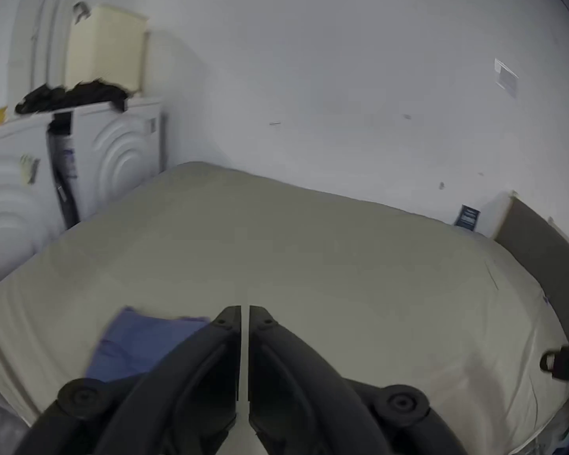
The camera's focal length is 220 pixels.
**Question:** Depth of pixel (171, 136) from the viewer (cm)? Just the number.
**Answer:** 111.5

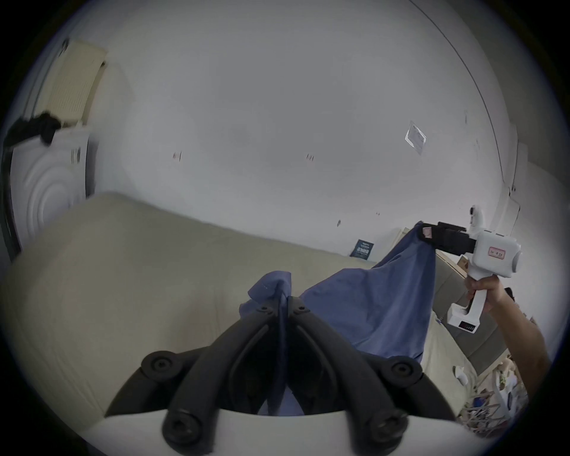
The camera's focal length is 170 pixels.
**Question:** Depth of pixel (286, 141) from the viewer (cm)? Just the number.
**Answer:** 75.2

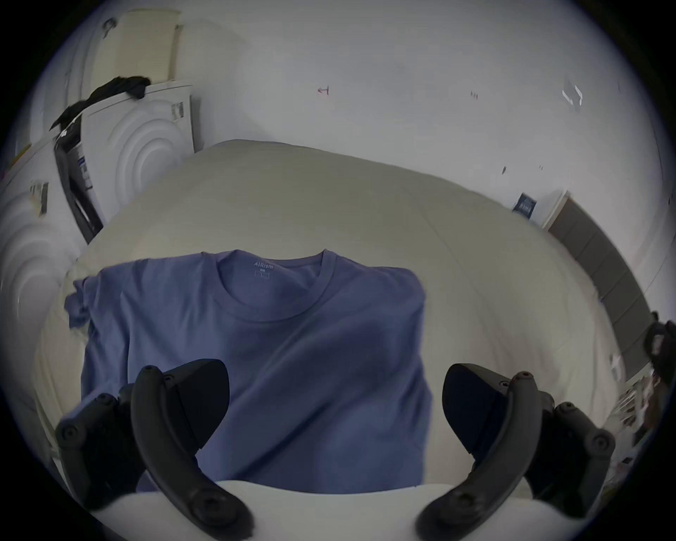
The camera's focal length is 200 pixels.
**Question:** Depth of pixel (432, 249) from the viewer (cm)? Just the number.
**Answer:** 35.7

